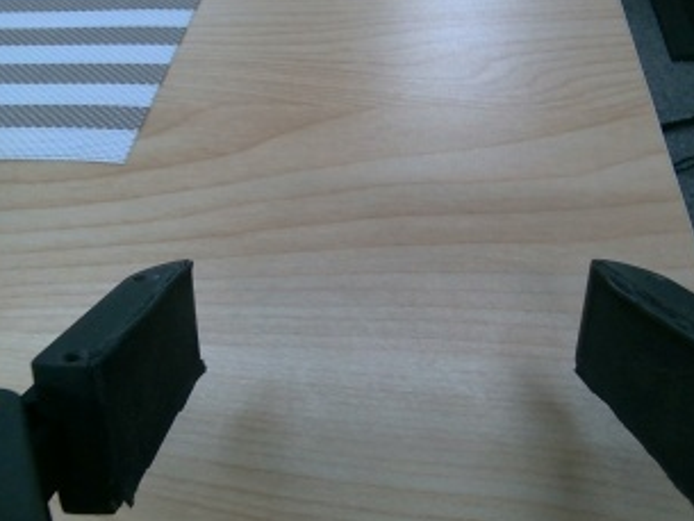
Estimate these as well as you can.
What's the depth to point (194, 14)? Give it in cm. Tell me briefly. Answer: The camera is 20 cm from point (194, 14).
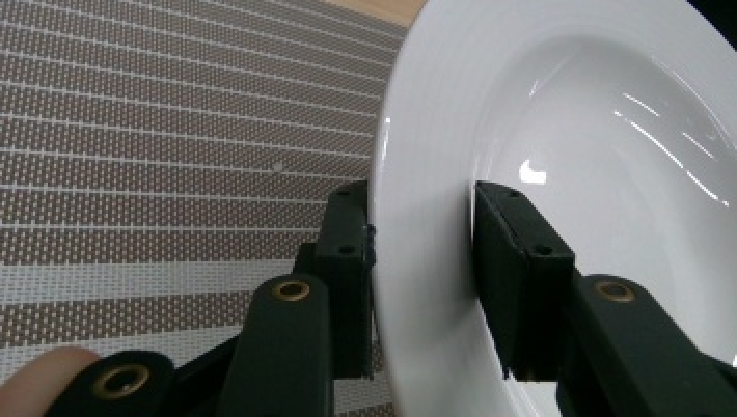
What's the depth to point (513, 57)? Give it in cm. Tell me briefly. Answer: The camera is 12 cm from point (513, 57).
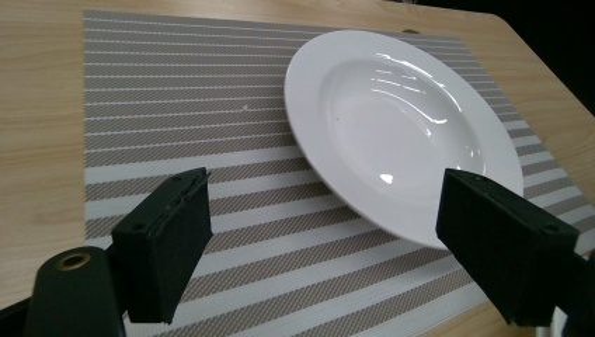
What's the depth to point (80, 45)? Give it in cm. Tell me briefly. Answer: The camera is 23 cm from point (80, 45).
